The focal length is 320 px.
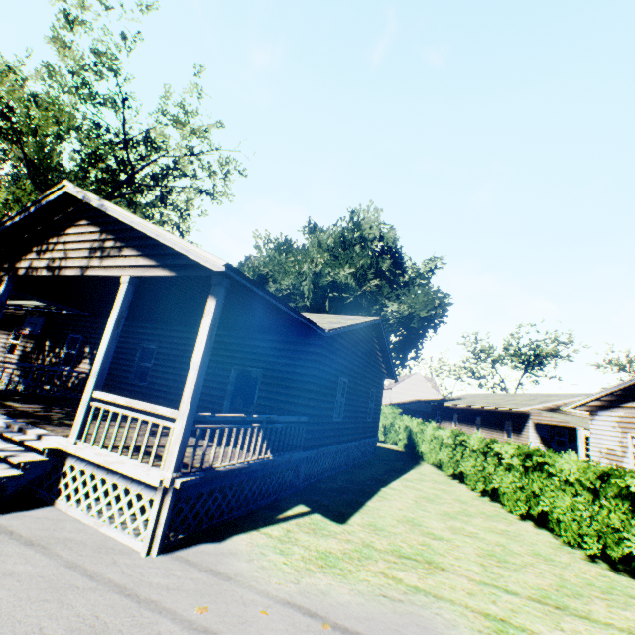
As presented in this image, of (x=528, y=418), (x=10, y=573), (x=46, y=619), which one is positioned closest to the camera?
(x=46, y=619)

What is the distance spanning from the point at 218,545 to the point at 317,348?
5.77m

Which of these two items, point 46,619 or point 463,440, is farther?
point 463,440

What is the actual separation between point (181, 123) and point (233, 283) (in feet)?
70.3

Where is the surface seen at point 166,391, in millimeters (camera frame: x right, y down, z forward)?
(-5715, 2792, 11992)

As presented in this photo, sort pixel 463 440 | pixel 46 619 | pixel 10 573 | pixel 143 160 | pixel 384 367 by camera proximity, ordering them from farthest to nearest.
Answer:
pixel 143 160
pixel 384 367
pixel 463 440
pixel 10 573
pixel 46 619

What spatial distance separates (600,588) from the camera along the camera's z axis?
632 centimetres

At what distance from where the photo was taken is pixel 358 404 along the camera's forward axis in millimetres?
14281

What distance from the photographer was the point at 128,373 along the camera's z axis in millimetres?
13031

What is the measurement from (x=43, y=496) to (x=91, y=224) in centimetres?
604

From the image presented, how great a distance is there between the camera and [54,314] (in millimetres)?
16312

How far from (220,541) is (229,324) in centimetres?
634

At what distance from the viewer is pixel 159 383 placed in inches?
482

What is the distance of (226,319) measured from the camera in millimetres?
9797

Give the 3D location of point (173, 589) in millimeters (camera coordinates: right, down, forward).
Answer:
(-1868, 3525, 4109)

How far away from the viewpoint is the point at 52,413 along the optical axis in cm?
893

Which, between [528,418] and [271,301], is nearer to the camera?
[271,301]

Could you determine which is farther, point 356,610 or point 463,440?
point 463,440

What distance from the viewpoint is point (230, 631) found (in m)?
3.59

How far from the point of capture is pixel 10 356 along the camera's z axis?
1669cm

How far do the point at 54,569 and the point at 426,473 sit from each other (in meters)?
15.0

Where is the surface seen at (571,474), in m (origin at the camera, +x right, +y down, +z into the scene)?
(6.89, 4.26, 8.59)

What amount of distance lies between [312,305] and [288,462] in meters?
27.4
